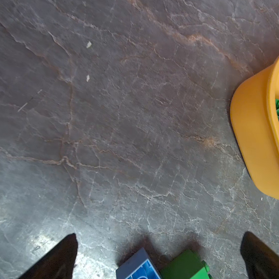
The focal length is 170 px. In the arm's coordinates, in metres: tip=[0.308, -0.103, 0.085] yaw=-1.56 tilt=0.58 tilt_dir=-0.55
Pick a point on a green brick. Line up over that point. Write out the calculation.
Green brick: pixel (186, 276)
Going straight down, the gripper lands at: (131, 203)
Gap right in the image ≈ 0.046 m
Gap up in the image ≈ -0.062 m
Image right, in the arm's axes = (cos(yaw), sin(yaw)) = (cos(-1.56), sin(-1.56)) = (0.011, -1.000)
Image up, in the arm's axes = (-sin(yaw), cos(yaw)) = (1.000, 0.011)
Move = gap right * image right + gap up * image up = 0.046 * (0.011, -1.000) + (-0.062) * (1.000, 0.011) = (-0.061, -0.047) m
Goal = tip + move = (0.308, -0.103) + (-0.061, -0.047) = (0.247, -0.150) m
Distance to move = sqrt((-0.061)^2 + (-0.047)^2) = 0.077 m
Lined up already (within 0.02 m)? 0.077 >= 0.02, so no
